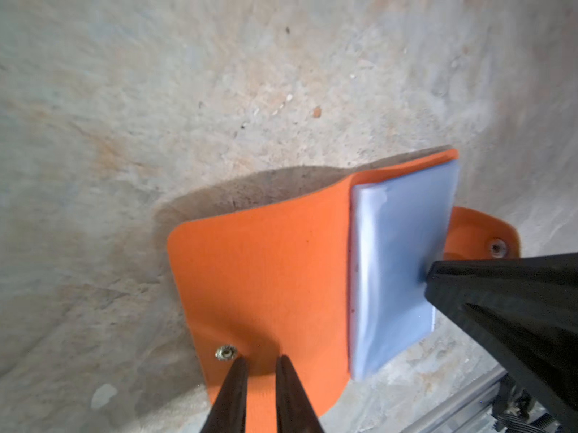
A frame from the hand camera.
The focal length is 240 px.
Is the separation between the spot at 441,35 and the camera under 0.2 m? yes
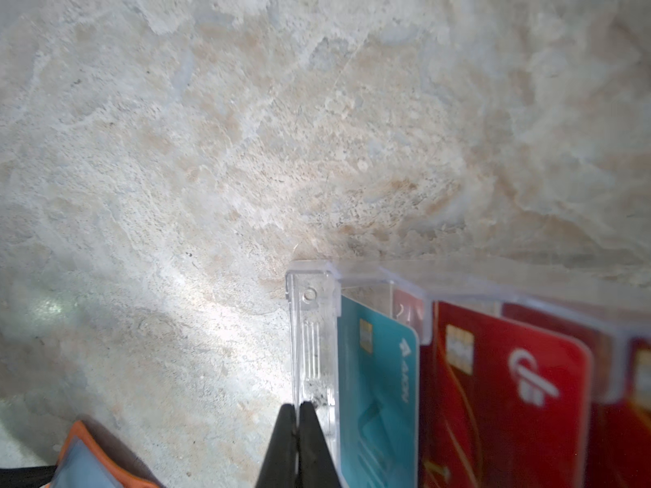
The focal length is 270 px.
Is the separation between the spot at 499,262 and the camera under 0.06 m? no
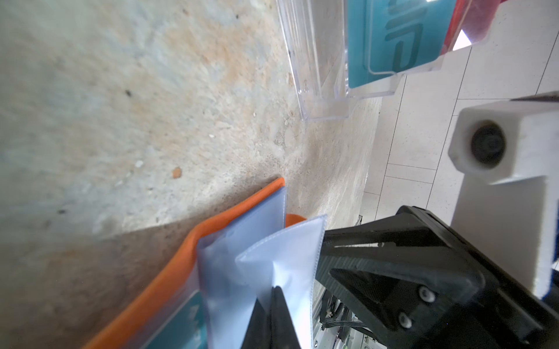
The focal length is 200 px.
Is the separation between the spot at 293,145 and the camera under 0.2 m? yes
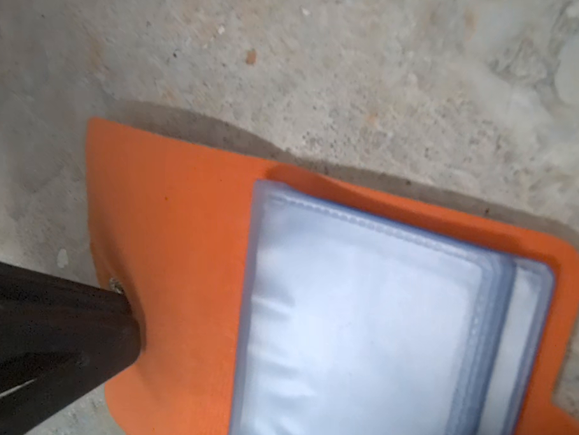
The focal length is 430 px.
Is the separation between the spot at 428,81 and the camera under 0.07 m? no
